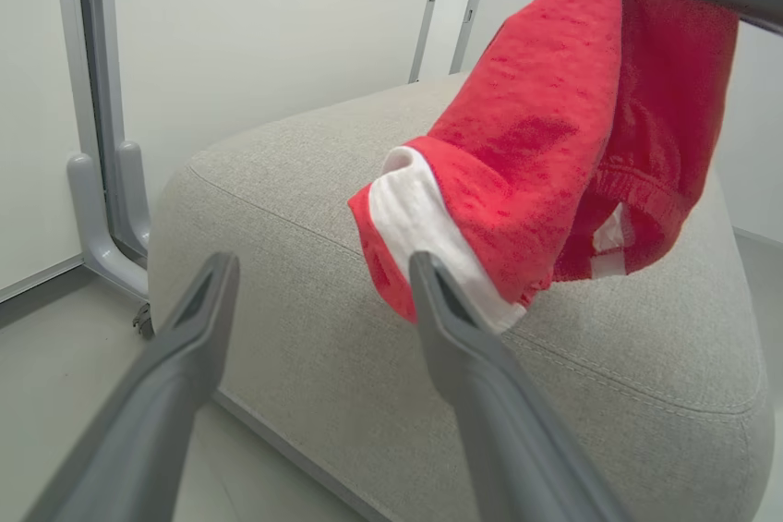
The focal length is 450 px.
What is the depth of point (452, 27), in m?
1.44
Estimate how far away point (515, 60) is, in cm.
18.4
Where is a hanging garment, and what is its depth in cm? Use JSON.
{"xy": [541, 127], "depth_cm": 17.2}
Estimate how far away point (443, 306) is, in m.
0.08
